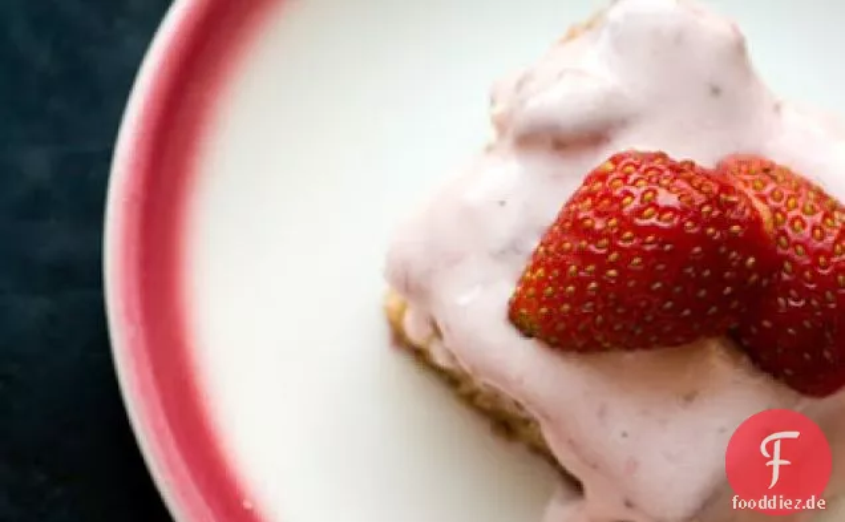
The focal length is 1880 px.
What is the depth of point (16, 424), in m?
0.30
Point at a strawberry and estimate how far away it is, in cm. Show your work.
Position in the image: (645, 258)
Edges: (509, 306), (761, 218)
Size in pixels = sqrt((761 - 509)**2 + (306 - 218)**2) = 267 px
Actual size ~ 3.5 cm
Distance = focal length * actual size / size in pixels = 1880 * 3.5 / 267 = 24.6 cm
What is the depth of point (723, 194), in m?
0.24
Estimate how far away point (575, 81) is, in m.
0.27
